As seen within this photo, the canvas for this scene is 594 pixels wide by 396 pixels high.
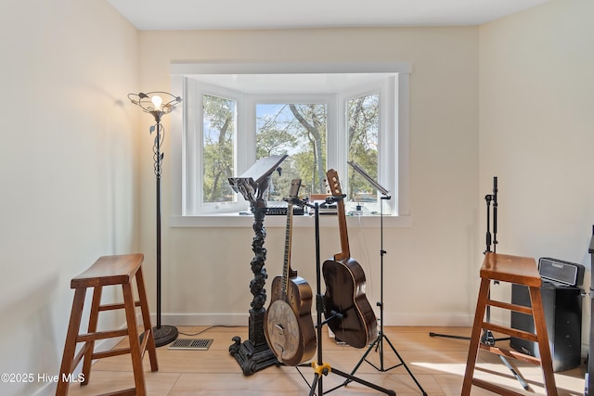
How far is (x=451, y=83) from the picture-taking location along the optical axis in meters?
2.24

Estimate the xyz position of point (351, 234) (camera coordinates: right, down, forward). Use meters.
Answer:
(0.44, 0.30, 2.27)

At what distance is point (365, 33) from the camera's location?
2234mm

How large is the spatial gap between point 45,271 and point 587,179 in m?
3.31

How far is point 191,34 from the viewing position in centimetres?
226

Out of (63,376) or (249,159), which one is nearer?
(63,376)

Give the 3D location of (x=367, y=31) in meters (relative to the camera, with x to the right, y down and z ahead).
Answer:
(0.56, -1.34, 2.23)

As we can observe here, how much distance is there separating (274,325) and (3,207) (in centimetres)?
142

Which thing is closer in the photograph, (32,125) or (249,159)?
(32,125)

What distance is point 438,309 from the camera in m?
2.27

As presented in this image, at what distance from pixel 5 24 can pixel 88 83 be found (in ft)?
1.70

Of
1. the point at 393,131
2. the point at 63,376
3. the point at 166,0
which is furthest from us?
the point at 393,131

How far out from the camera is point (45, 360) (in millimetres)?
1463

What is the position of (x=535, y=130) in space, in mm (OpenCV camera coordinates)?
(1730, -492, 2014)

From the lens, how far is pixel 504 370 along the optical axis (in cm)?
173

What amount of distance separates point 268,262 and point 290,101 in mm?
1514

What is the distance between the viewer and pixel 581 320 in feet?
5.71

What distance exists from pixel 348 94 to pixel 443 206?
1290mm

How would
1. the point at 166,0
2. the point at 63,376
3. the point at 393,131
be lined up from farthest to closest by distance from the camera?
the point at 393,131 > the point at 166,0 > the point at 63,376

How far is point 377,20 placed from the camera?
7.03 feet

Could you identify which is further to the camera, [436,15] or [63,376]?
[436,15]

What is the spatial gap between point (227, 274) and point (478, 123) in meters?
2.38

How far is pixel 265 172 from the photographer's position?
66.1 inches
